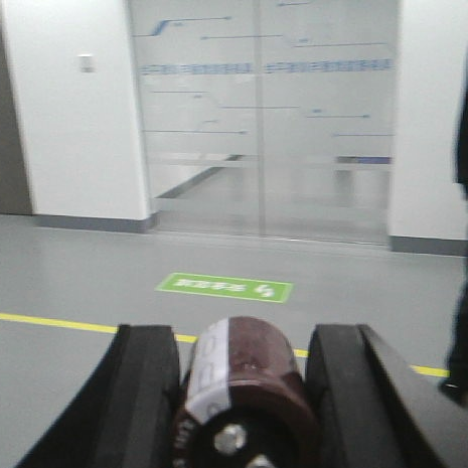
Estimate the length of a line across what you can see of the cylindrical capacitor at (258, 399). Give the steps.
True size ≈ 2.2 cm
Opposite edges: (183, 399), (307, 399)
Apparent size = 307 - 183 = 124 px
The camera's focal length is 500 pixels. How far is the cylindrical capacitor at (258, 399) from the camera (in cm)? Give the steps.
Depth = focal length × true size / apparent size = 500 × 2.2 / 124 = 8.9 cm
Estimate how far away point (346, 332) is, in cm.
10.2
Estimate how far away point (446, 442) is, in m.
0.07
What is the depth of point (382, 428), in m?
0.08
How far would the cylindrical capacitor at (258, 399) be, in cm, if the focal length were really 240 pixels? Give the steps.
Depth = focal length × true size / apparent size = 240 × 2.2 / 124 = 4.3 cm
